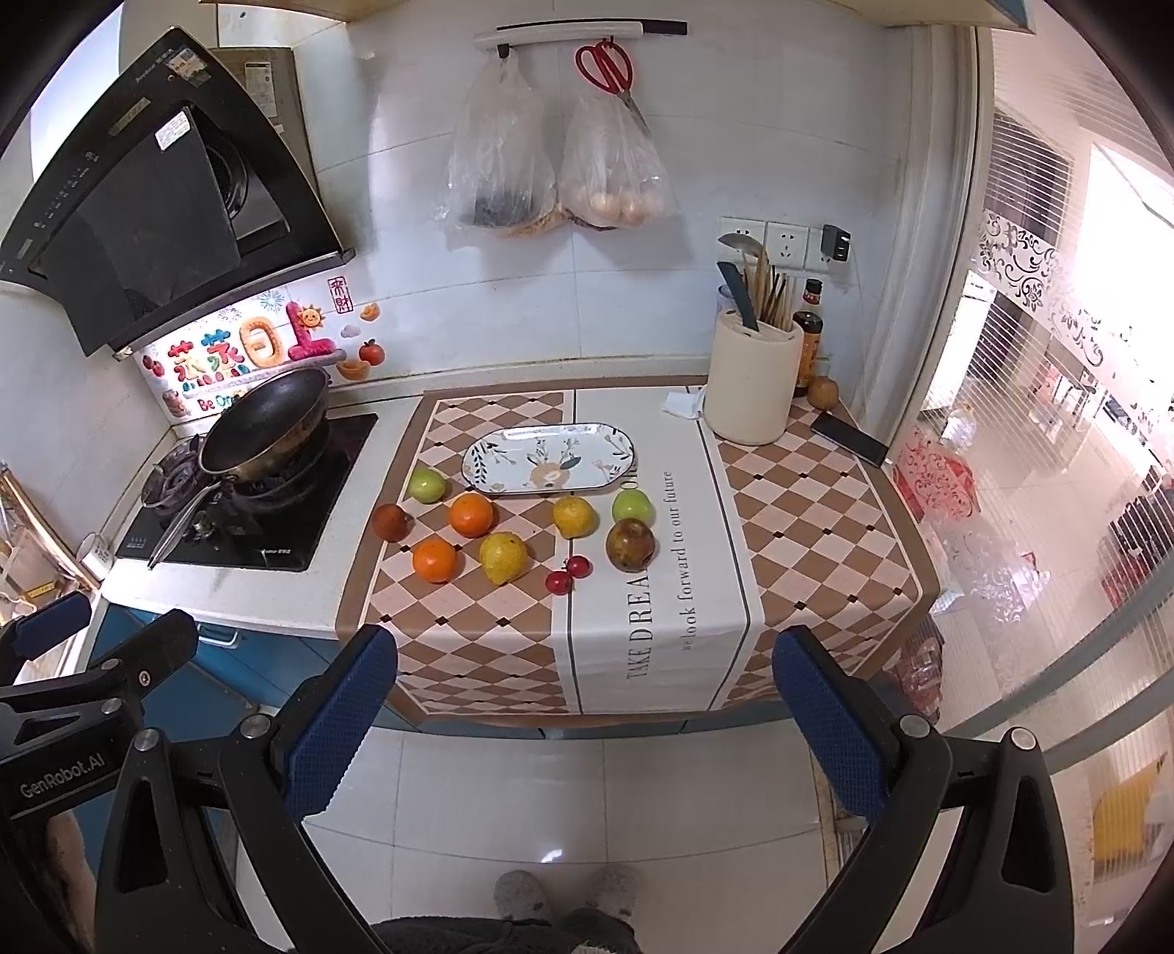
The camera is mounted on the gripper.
### If the photo were cut vertically halfway between the phone and the lemon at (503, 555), would the phone be on the left or right piece?
right

### Told to pick the object farther left in the photo, which should the robot choose: the phone or the brown fruit at (629, 548)?
the brown fruit

### If a short strip of tape had to go all the way around its width, which is it more likely to reach around, the lemon or the cream utensil holder at (752, 365)?
the lemon

### With only a small cloth at hand, which would be easier to cover completely, the cream utensil holder at (752, 365) or the lemon?
the lemon

